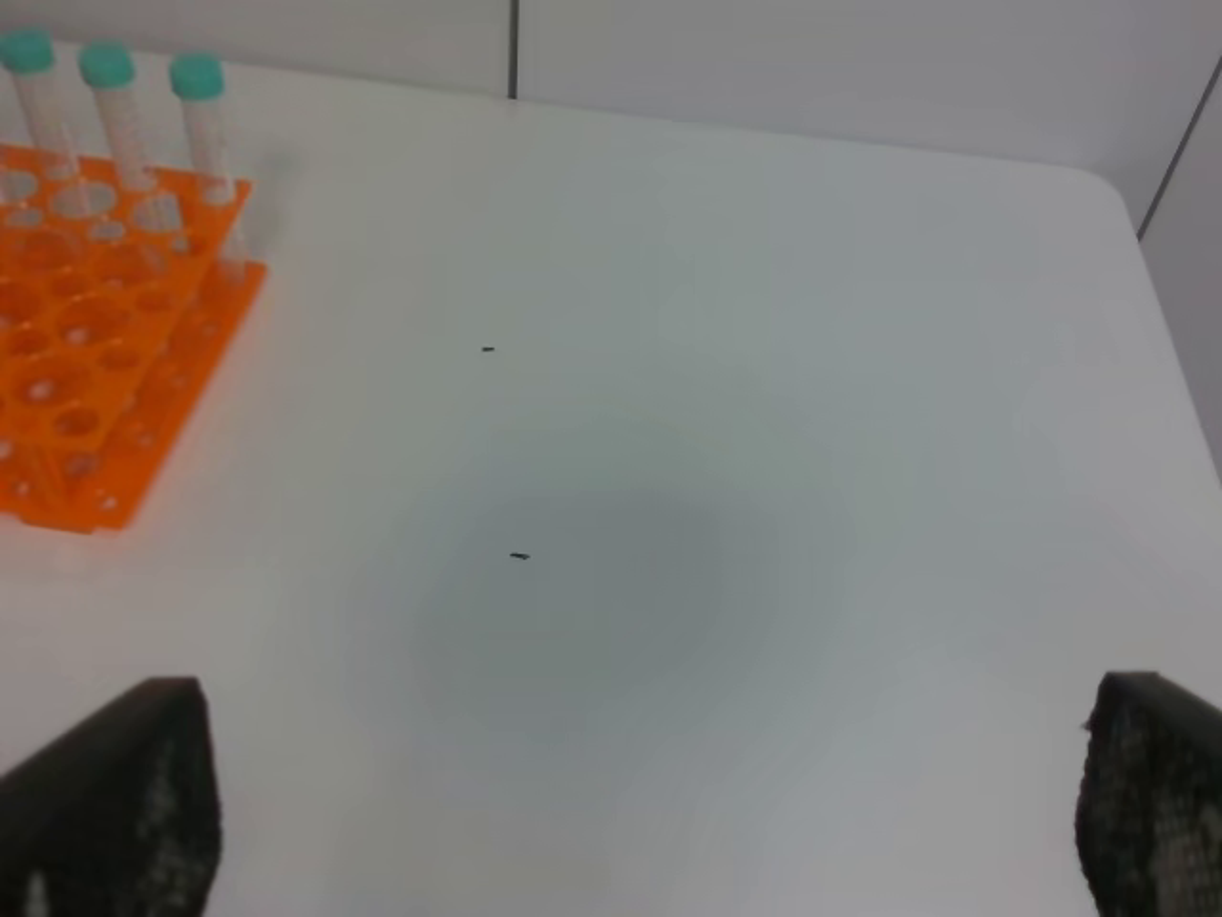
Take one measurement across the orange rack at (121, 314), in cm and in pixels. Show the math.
Actual span ≈ 14.1 cm
Opposite edges: (132, 195), (132, 516)
Apparent span = 516 − 195 = 321 px
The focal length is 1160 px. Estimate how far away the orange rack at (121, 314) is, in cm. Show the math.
Depth = focal length × actual span / apparent span = 1160 × 14.1 / 321 = 51.0 cm
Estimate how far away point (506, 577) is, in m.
0.466
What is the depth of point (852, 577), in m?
0.484
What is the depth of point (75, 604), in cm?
44.0
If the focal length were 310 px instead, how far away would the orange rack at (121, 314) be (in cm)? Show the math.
Depth = focal length × actual span / apparent span = 310 × 14.1 / 321 = 13.6 cm
